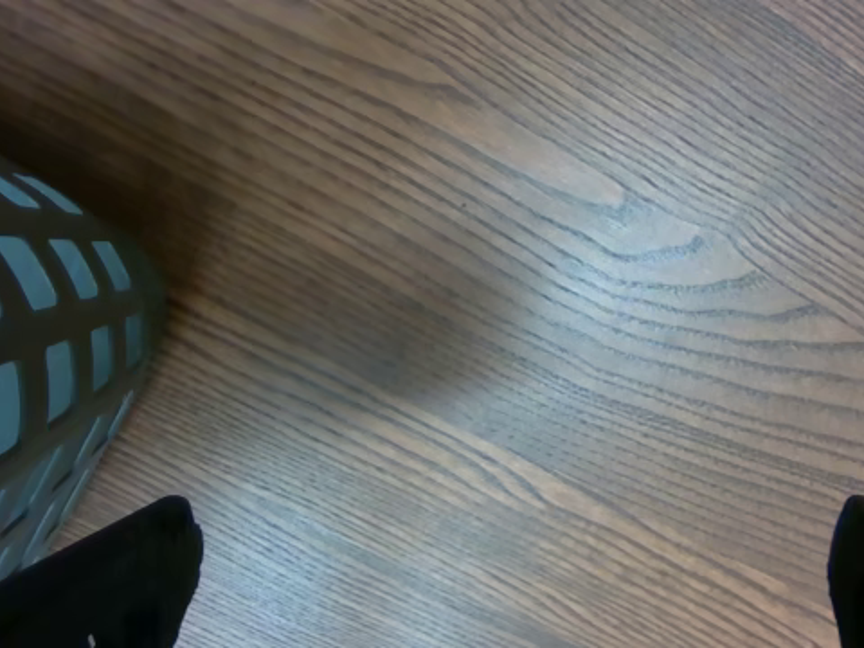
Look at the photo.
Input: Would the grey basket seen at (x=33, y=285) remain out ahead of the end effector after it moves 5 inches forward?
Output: No.
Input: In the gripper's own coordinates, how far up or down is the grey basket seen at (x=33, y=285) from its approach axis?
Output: Up: 0.8 inches.
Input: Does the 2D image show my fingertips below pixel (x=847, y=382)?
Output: Yes.
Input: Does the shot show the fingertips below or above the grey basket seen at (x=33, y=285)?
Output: Below.
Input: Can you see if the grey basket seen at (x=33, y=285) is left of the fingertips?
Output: Yes.
